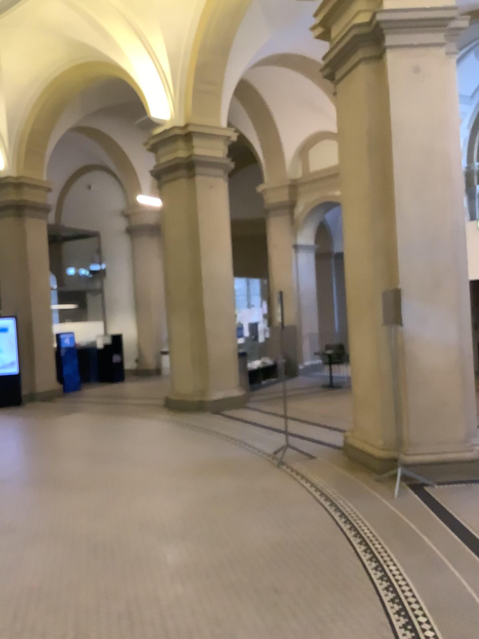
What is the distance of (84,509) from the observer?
4434 mm

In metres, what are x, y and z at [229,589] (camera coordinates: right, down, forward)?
(-0.05, 1.59, 3.09)

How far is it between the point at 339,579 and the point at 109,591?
1.34 metres

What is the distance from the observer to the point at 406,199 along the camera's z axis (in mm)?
4988

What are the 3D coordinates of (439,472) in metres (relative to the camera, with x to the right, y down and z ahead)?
(1.82, 1.44, 4.86)

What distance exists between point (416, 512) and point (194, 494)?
5.99ft

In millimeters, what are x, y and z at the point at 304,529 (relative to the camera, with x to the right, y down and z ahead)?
(471, 1548, 3836)

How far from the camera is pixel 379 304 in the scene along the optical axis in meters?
4.89

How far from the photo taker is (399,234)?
194 inches

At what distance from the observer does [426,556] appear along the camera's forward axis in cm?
335

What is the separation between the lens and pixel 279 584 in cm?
311

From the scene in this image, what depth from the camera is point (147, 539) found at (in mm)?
3812

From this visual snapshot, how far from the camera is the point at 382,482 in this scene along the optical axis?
4.75 meters

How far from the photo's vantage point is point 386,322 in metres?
4.80
